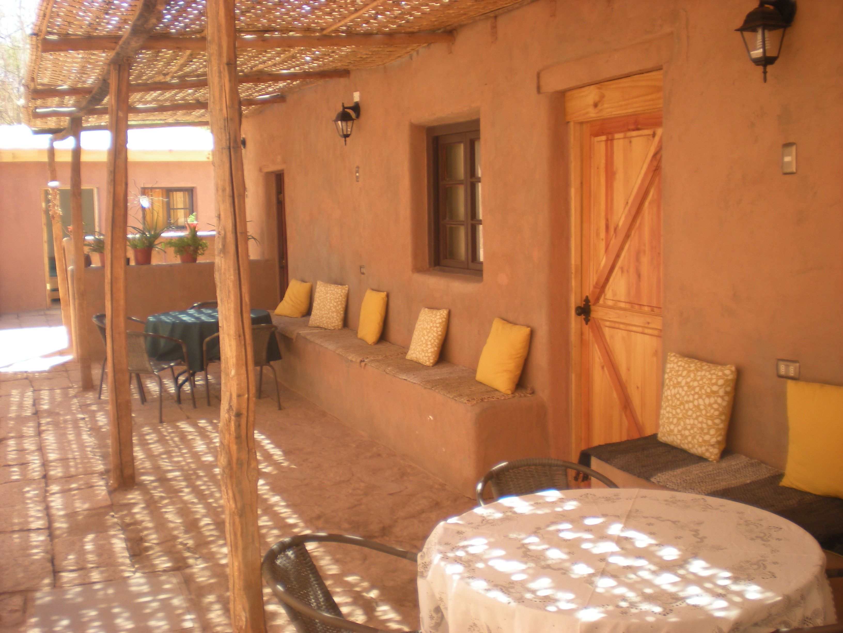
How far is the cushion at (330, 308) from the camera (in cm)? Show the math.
Endpoints: (332, 284), (325, 328)
Actual span: about 40.8 cm
Apparent span = sqrt((332 - 325)^2 + (328 - 284)^2) = 45 px
Focal length: about 920 px
Depth = focal length * actual span / apparent span = 920 * 40.8 / 45 = 834.1 cm
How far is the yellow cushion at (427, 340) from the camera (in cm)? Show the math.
Endpoints: (437, 309), (420, 363)
Actual span: about 39.9 cm
Apparent span = sqrt((437 - 420)^2 + (363 - 309)^2) = 57 px
Depth = focal length * actual span / apparent span = 920 * 39.9 / 57 = 644.0 cm
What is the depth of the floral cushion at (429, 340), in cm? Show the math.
Endpoints: (442, 309), (425, 365)
Actual span: about 41.5 cm
Apparent span = sqrt((442 - 425)^2 + (365 - 309)^2) = 59 px
Depth = focal length * actual span / apparent span = 920 * 41.5 / 59 = 647.1 cm
